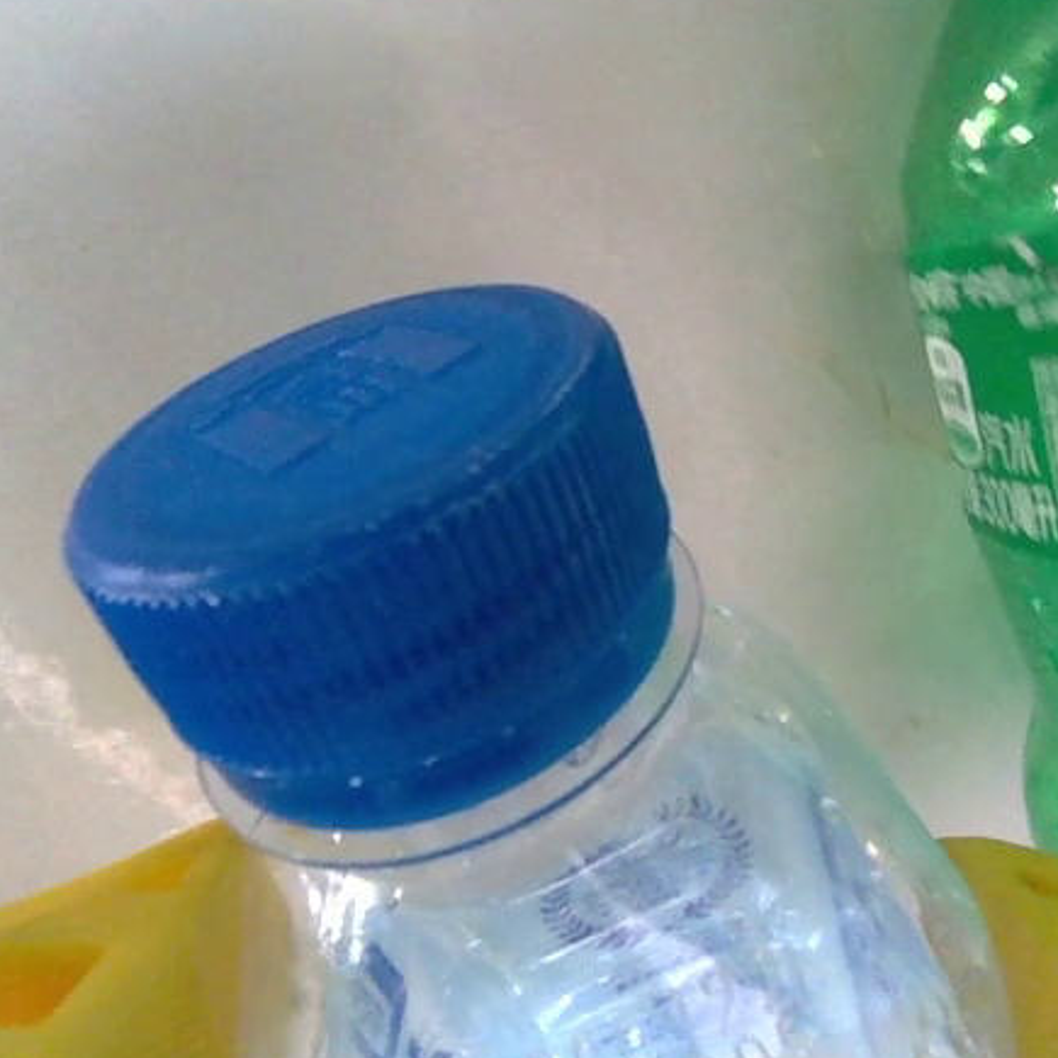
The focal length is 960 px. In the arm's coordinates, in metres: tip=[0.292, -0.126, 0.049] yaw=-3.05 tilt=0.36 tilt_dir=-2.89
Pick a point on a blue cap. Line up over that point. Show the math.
Blue cap: pixel (375, 541)
Spot straight below the gripper: (615, 882)
Error right in the picture ~ -0.019 m
Error up in the picture ~ 0.044 m
Picture right, in the arm's axes = (cos(yaw), sin(yaw)) = (cos(-3.05), sin(-3.05)) = (-0.996, -0.091)
Picture up, in the arm's axes = (-sin(yaw), cos(yaw)) = (0.091, -0.996)
Move = error right * picture right + error up * picture up = -0.019 * (-0.996, -0.091) + 0.044 * (0.091, -0.996) = (0.023, -0.042) m
New position = tip + move = (0.292, -0.126) + (0.023, -0.042) = (0.315, -0.168) m
Distance to move = sqrt(0.023**2 + (-0.042)**2) = 0.048 m
Lined up before moving (within 0.02 m)? 0.048 >= 0.02, so no
